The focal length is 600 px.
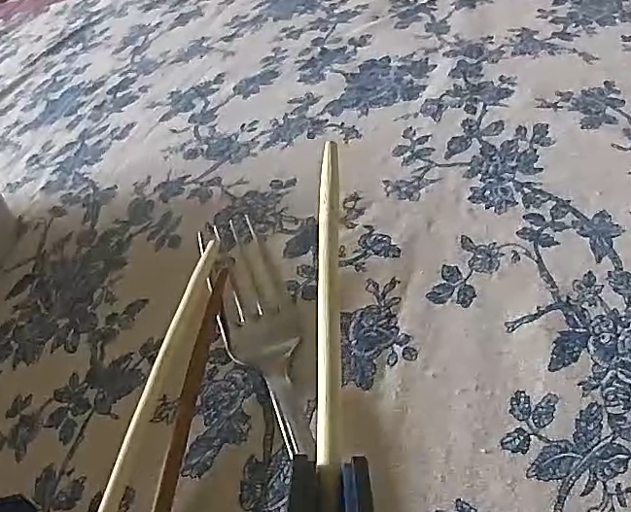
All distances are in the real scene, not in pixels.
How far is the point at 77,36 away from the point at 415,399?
0.503 m

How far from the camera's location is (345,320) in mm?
201

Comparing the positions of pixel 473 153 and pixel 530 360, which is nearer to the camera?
pixel 530 360

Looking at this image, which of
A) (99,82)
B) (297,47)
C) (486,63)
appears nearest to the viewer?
(486,63)

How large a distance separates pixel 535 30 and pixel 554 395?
0.266 meters

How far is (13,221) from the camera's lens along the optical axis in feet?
0.912

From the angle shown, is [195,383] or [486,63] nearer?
[195,383]

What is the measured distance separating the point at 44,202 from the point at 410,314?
0.213m

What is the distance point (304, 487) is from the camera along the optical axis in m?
0.105

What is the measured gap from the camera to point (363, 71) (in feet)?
1.092

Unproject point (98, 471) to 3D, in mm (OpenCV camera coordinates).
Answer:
(-70, 68, 175)

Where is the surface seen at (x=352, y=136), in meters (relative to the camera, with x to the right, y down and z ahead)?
(0.017, -0.057, 0.283)

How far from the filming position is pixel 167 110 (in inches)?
13.58

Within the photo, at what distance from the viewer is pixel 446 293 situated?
201mm

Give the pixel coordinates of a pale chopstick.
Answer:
(328, 306)

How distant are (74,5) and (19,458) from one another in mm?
600

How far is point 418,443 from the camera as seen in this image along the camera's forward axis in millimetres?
162

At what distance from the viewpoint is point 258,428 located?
0.578 ft
